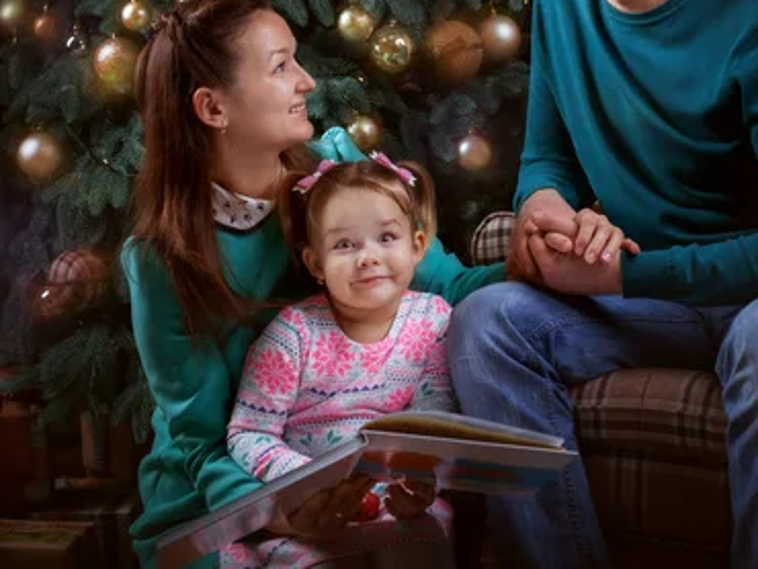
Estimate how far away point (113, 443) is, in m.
2.869
